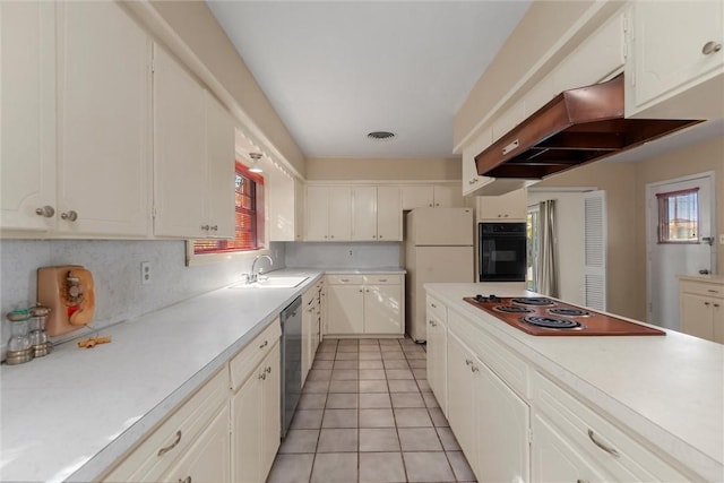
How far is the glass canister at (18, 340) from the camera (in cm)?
95.3
